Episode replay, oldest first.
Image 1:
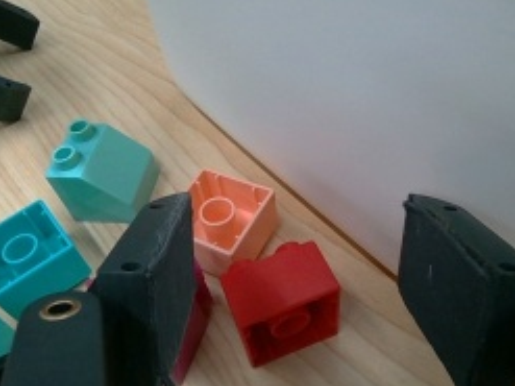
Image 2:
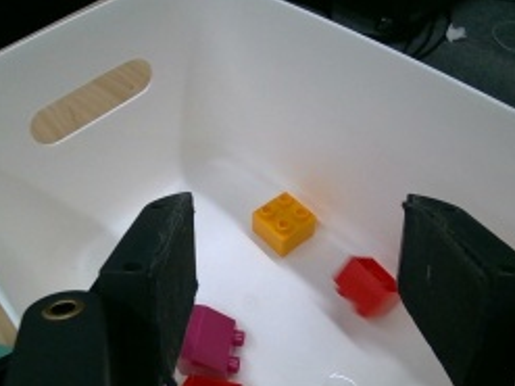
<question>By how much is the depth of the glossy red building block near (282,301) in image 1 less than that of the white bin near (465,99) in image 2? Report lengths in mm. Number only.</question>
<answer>56</answer>
